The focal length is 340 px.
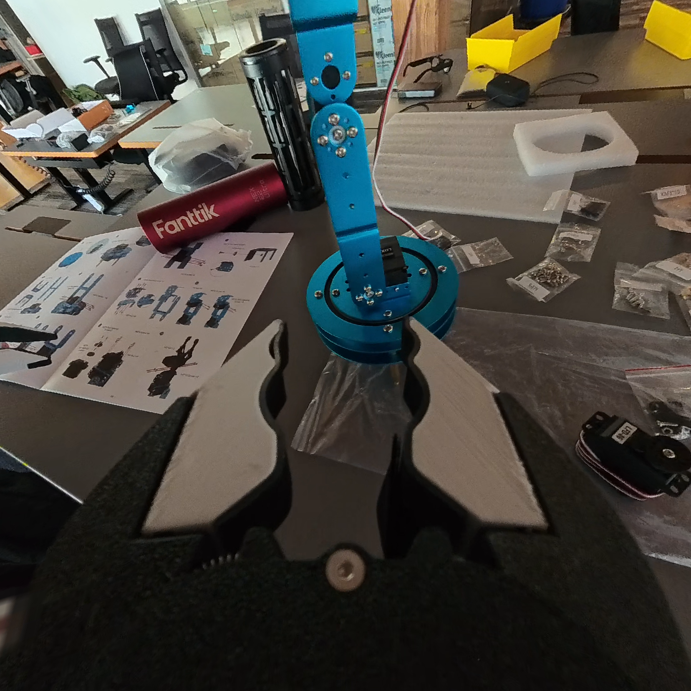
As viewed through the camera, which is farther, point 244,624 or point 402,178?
point 402,178

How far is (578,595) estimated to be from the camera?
5.0cm

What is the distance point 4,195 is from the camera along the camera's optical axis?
406.6 centimetres

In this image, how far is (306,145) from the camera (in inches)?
17.72

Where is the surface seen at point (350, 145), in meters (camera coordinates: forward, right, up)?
(0.165, 0.002, 0.096)

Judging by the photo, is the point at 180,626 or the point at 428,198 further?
the point at 428,198

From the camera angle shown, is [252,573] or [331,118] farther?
[331,118]

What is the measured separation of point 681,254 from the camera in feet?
1.03

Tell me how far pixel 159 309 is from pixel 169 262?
9.6 cm

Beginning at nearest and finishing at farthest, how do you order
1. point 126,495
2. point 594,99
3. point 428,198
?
point 126,495 < point 428,198 < point 594,99

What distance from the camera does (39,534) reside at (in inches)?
27.05

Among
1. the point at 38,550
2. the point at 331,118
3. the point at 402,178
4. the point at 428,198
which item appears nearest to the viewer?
the point at 331,118

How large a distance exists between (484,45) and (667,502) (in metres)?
1.68

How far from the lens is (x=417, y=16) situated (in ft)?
6.70

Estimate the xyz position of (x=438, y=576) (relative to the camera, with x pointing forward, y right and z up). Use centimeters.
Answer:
(4.9, 1.4, -3.5)

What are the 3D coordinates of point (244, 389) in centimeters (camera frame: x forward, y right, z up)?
(9.4, -2.8, -1.3)

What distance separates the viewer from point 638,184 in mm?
389

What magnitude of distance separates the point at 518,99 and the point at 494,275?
3.664 feet

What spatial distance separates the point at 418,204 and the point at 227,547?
46.3 cm

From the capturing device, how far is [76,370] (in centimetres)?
38.9

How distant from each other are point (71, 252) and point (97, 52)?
6642 mm

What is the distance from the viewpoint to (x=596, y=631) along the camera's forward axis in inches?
1.83

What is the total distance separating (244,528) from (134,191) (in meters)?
4.23
